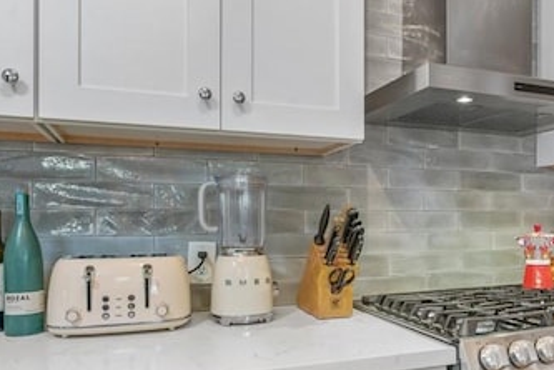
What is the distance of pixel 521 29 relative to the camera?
1.69 meters

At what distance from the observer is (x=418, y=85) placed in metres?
1.36

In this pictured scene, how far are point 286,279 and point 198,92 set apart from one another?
69cm

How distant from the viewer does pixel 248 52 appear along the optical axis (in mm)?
1397

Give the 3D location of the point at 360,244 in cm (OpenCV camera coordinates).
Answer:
(26, 18, 152)

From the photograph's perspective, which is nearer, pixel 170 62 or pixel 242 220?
pixel 170 62

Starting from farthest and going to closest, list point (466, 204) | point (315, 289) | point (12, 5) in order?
point (466, 204)
point (315, 289)
point (12, 5)

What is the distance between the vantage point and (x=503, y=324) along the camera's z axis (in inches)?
46.8

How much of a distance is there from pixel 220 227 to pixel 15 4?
2.53 ft

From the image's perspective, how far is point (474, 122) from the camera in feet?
5.93

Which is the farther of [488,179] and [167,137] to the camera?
[488,179]

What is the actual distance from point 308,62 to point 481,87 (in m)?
0.49

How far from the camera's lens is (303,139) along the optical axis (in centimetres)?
149

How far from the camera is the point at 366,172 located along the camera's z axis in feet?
5.95

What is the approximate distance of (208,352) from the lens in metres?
1.13

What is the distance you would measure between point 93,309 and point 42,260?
23 cm

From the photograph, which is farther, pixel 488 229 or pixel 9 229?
pixel 488 229

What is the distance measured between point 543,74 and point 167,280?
1.65 m

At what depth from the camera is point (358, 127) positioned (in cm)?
147

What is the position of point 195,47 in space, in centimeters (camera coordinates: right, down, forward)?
(-20, -34, 136)

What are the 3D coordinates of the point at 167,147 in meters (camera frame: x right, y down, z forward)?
(-0.33, -0.11, 1.65)

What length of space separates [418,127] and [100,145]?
109 cm

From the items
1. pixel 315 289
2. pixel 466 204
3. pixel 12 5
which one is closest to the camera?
pixel 12 5
